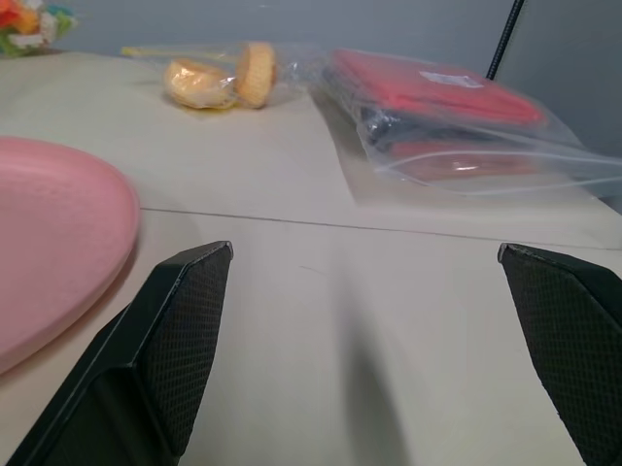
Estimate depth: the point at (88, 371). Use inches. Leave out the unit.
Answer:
2.2
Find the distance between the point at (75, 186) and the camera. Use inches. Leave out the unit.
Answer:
9.3
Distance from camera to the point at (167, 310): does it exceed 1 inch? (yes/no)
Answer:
Yes.
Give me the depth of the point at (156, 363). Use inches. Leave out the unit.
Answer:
2.4
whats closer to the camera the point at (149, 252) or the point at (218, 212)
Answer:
point at (149, 252)
